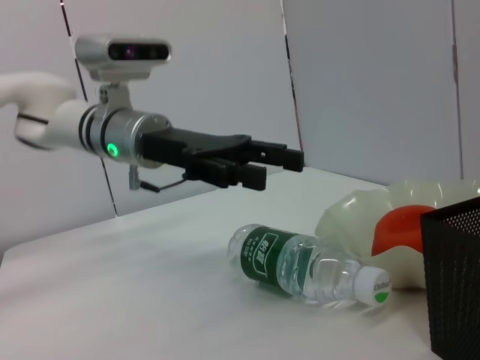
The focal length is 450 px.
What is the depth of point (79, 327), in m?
0.47
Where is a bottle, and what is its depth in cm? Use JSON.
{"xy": [307, 266], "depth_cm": 41.9}
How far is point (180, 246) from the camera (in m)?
0.65
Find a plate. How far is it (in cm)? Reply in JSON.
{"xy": [360, 213], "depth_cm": 54.1}
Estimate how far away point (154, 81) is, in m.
0.84
